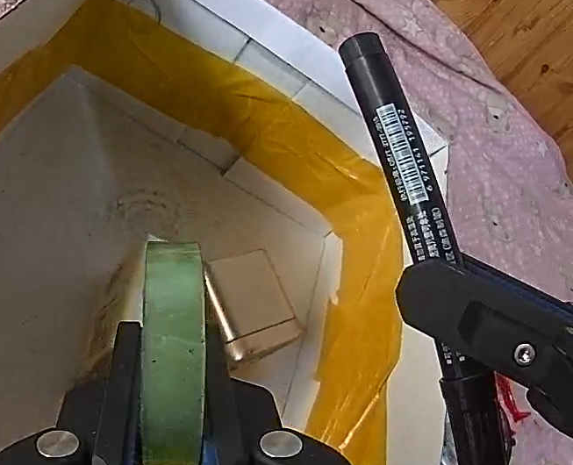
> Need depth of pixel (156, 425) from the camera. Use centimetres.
Around 8.3cm
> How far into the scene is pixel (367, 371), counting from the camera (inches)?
Around 10.4in
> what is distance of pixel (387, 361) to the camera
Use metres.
Around 0.254m
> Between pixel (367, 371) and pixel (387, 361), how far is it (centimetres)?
Around 1.5cm
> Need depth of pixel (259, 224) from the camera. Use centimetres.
Around 36.0cm
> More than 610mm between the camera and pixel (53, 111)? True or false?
False
